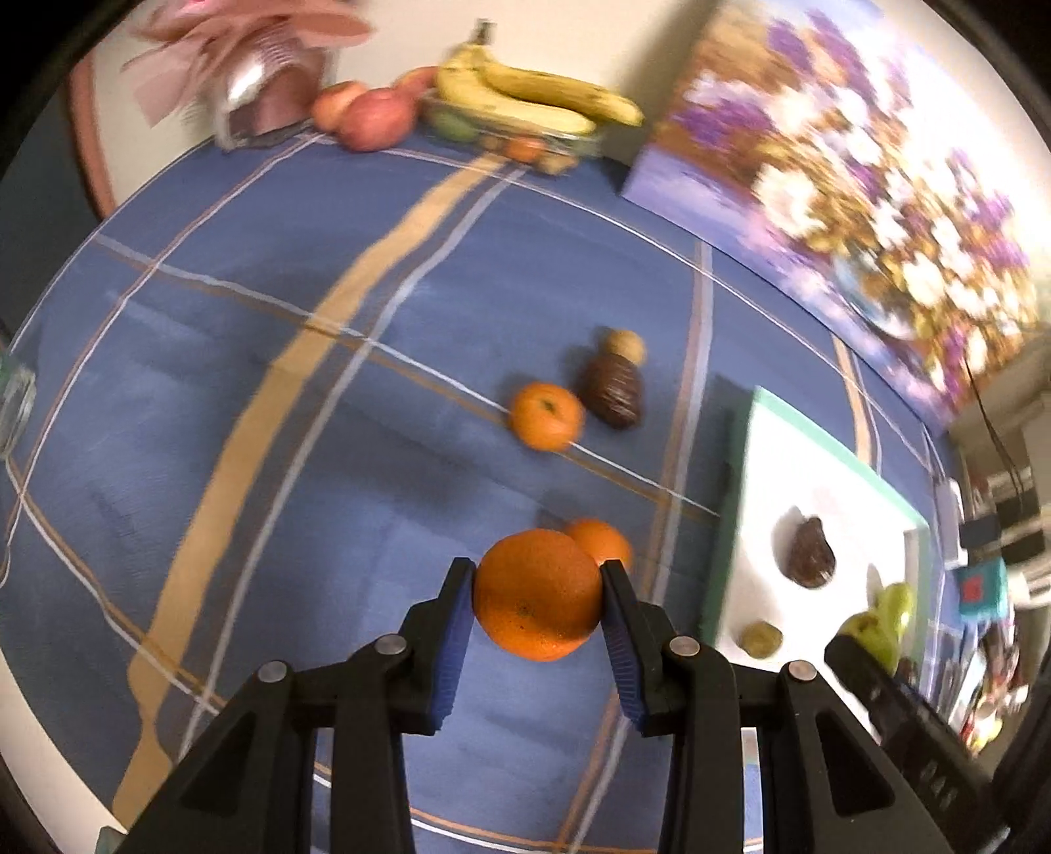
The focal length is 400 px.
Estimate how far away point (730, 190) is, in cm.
29.4
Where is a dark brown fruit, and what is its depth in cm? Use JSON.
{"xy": [812, 561], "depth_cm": 20.2}
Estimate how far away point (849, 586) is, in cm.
23.6
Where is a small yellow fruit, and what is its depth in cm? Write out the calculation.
Pixel: (622, 342)
Edge pixels: (608, 335), (646, 354)
Apparent span = √((646 − 608)² + (354 − 335)²) = 42 px
True span ≈ 2.6 cm
Depth = focal length × true span ÷ apparent span = 400 × 2.6 ÷ 42 = 24.8 cm
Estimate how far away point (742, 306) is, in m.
0.313
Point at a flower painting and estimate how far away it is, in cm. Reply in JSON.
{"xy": [746, 149], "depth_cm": 25.4}
